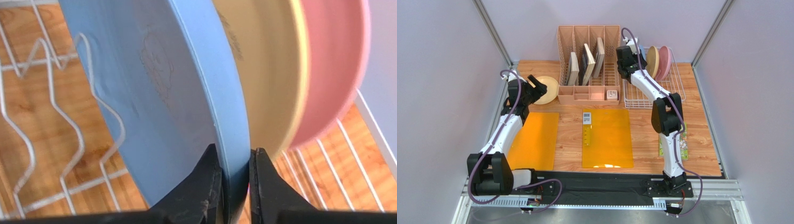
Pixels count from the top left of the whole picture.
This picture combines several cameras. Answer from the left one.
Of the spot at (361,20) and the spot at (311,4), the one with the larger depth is the spot at (311,4).
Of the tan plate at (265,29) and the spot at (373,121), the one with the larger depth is the spot at (373,121).
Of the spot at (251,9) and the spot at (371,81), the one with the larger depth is the spot at (371,81).
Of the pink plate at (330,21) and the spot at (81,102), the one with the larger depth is the spot at (81,102).
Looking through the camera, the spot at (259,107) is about 233mm away.
